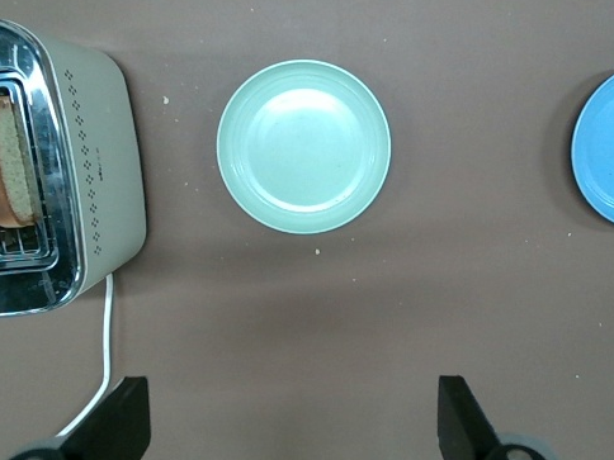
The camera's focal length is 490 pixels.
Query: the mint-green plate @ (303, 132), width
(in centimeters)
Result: about 19.9 centimeters
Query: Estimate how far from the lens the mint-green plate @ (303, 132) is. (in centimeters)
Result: about 57.8 centimeters
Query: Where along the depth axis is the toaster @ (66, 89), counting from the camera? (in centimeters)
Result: about 42.1 centimeters
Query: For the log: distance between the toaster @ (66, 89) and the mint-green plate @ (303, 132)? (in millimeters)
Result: about 253 millimeters
